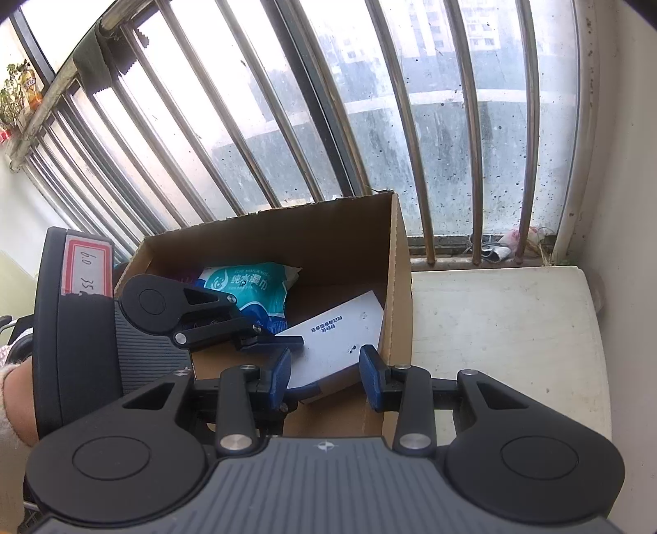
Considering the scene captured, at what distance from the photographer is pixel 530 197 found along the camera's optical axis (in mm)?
459

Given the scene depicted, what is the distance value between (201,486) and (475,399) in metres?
0.07

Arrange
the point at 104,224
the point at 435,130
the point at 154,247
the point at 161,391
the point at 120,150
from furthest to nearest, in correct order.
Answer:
the point at 104,224
the point at 120,150
the point at 435,130
the point at 154,247
the point at 161,391

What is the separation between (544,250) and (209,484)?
73.1cm

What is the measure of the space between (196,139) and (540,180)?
30.61 inches

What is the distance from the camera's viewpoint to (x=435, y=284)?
25.9 cm

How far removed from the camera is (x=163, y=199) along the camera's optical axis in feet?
2.69

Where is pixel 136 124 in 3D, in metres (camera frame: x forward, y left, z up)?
(0.594, 0.494, 0.398)

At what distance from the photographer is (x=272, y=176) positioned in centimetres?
68.5

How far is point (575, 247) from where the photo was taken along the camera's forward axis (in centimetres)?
50.9

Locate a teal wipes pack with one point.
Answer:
(246, 287)

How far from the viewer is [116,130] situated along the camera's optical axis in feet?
2.05

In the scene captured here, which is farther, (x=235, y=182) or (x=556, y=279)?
(x=235, y=182)

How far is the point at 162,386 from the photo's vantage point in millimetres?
74

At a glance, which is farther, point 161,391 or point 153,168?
point 153,168

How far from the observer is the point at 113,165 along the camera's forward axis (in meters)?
0.74

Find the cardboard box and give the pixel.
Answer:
[394, 263]

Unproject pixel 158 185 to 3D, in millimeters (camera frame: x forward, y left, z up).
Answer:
(783, 514, 282)

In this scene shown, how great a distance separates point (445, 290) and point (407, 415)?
202mm
